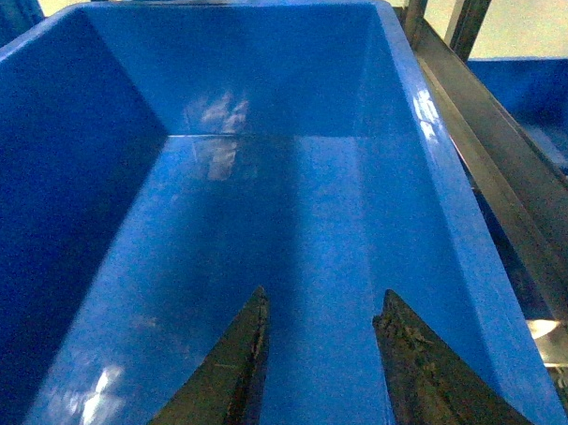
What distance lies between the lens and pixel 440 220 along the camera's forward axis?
178mm

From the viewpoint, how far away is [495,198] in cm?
45.2

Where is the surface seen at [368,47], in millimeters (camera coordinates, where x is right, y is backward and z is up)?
(95, -417, 185)

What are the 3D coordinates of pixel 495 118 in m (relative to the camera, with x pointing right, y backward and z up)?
(0.291, -0.510, 0.130)

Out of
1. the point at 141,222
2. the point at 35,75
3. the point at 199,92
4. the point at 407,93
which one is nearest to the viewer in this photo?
the point at 407,93

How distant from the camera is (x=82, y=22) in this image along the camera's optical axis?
41.9 cm

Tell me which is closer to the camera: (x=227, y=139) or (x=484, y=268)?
(x=484, y=268)

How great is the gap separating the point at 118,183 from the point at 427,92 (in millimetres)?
367

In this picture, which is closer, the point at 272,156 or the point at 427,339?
the point at 427,339

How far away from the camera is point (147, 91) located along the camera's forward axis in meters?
0.485

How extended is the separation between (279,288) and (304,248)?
0.053m

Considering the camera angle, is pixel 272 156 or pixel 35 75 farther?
pixel 272 156

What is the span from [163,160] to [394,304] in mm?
449

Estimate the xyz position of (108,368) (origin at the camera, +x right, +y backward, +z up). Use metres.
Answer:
(-0.138, -0.294, -0.123)

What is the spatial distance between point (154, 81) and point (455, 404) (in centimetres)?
49.7

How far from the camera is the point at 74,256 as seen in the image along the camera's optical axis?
0.380m

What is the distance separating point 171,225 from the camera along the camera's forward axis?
1.334ft

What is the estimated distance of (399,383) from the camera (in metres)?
0.083

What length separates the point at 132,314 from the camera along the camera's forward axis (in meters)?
0.330

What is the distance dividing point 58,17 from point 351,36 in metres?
0.311

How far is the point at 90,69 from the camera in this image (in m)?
0.429

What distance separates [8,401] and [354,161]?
1.333 feet

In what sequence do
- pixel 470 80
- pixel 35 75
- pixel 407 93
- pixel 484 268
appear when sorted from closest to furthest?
1. pixel 484 268
2. pixel 407 93
3. pixel 35 75
4. pixel 470 80
